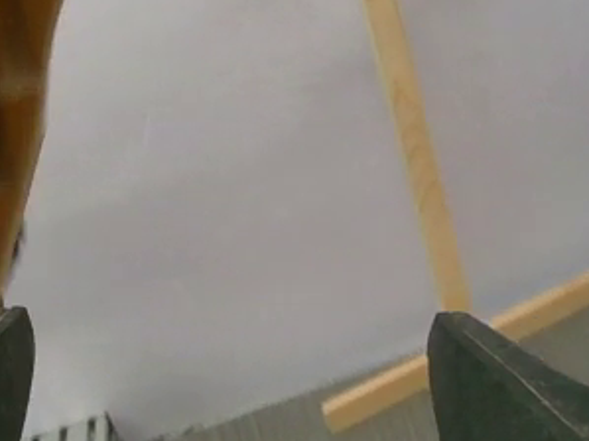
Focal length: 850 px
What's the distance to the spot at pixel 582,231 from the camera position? 84.4 centimetres
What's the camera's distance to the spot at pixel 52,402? 81.4 centimetres
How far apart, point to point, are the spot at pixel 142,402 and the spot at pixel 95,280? 14.2 centimetres
